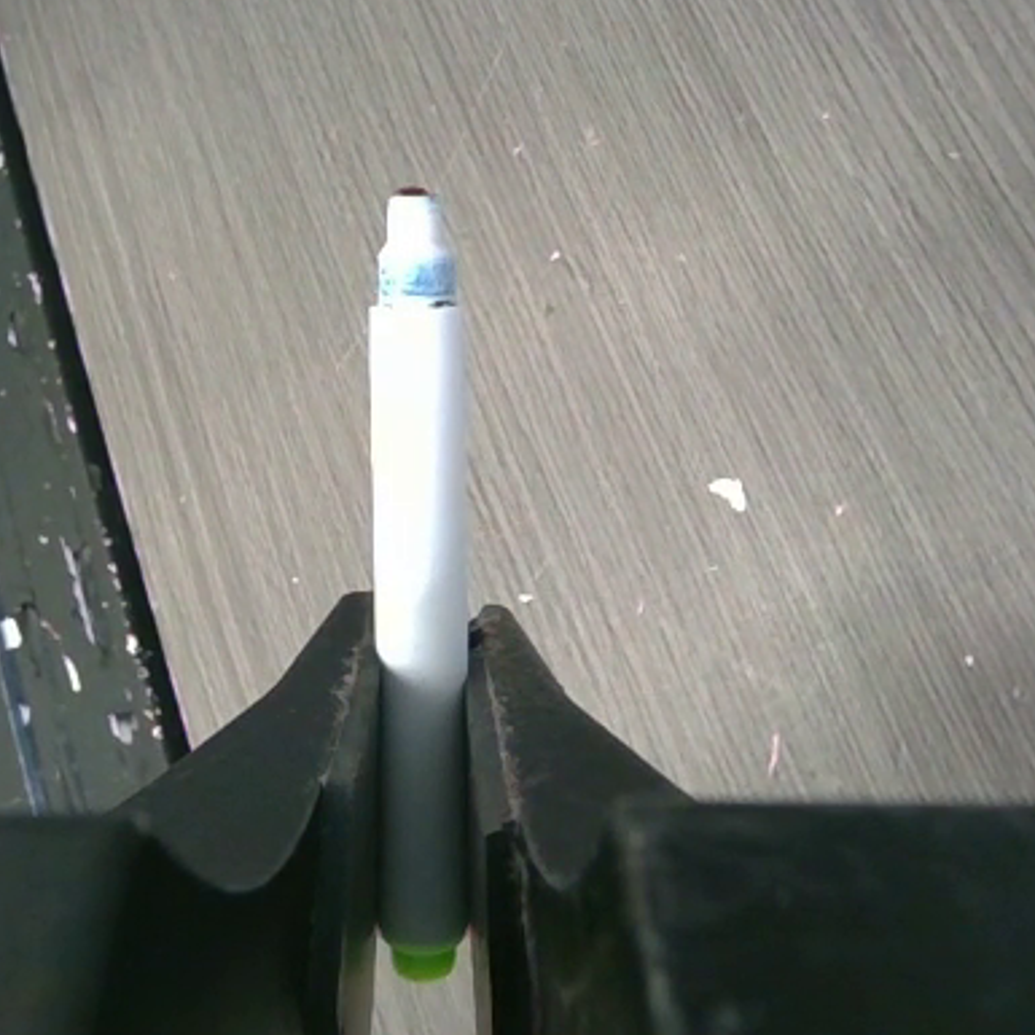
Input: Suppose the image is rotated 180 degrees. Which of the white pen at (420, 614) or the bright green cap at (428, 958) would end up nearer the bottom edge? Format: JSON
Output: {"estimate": "the white pen"}
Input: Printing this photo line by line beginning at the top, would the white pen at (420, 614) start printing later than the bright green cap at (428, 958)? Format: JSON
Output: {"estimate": "no"}
